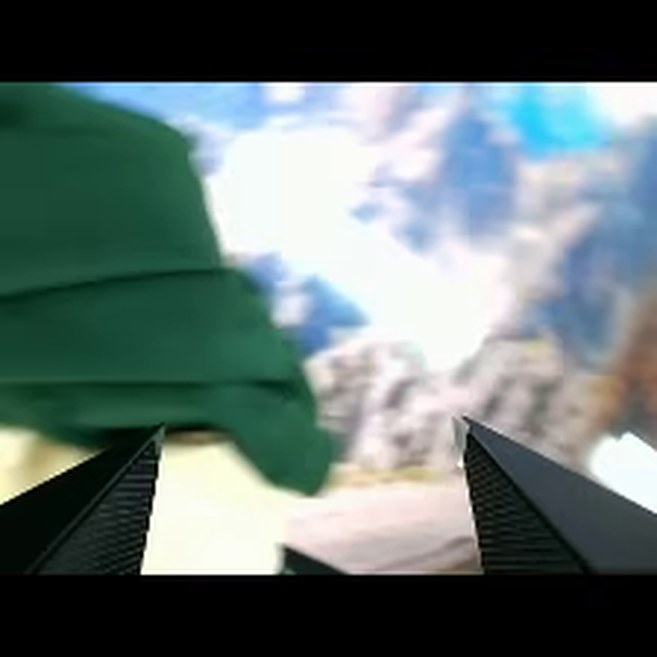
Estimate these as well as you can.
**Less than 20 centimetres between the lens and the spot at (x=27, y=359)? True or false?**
false

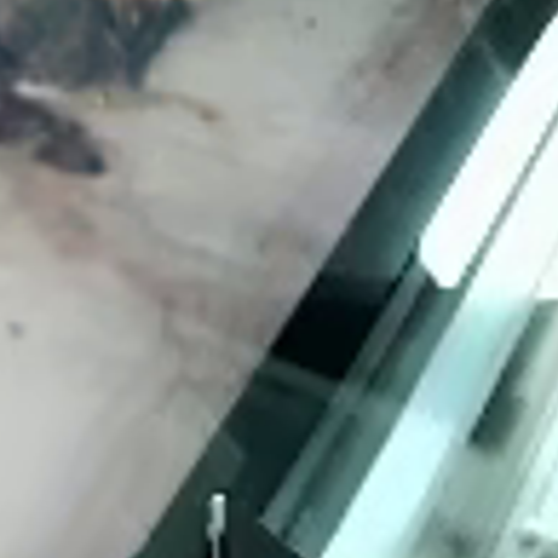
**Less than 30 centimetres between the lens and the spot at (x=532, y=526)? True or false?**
false

